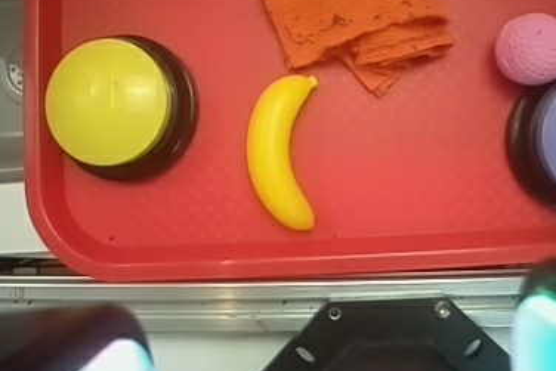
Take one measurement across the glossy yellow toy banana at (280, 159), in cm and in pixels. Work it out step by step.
True size ~ 8.0 cm
Edges: (279, 220), (282, 77)
Size in pixels = sqrt((282 - 279)**2 + (220 - 77)**2) = 143 px
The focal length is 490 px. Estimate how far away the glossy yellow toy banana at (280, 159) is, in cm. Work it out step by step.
Depth = focal length * true size / size in pixels = 490 * 8.0 / 143 = 27.4 cm
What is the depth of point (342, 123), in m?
0.287
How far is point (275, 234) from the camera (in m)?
0.283
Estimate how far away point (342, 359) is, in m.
0.251
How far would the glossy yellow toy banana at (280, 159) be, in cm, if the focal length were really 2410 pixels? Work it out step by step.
Depth = focal length * true size / size in pixels = 2410 * 8.0 / 143 = 134.8 cm
